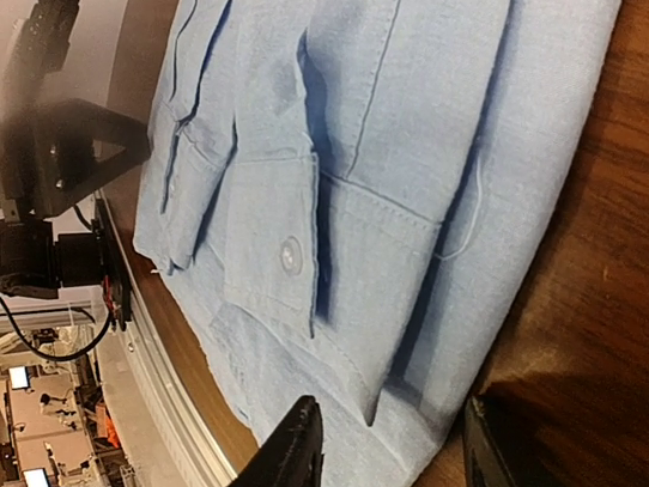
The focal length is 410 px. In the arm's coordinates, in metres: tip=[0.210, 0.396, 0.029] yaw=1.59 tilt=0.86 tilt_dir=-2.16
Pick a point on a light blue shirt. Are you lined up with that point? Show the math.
Light blue shirt: pixel (376, 89)
Spot straight below the gripper: (420, 404)
Gap right in the picture ≈ -0.007 m
Gap up in the picture ≈ 0.084 m
Picture right, in the arm's axes = (cos(yaw), sin(yaw)) = (cos(1.59), sin(1.59)) = (-0.019, 1.000)
Picture up, in the arm's axes = (-sin(yaw), cos(yaw)) = (-1.000, -0.019)
Move = gap right × picture right + gap up × picture up = -0.007 × (-0.019, 1.000) + 0.084 × (-1.000, -0.019) = (-0.084, -0.009) m
Target = tip + move = (0.210, 0.396) + (-0.084, -0.009) = (0.126, 0.387) m
Length of the move = √((-0.084)² + (-0.009)²) = 0.084 m
Lined up (within 0.02 m)? 0.084 ≥ 0.02, so no
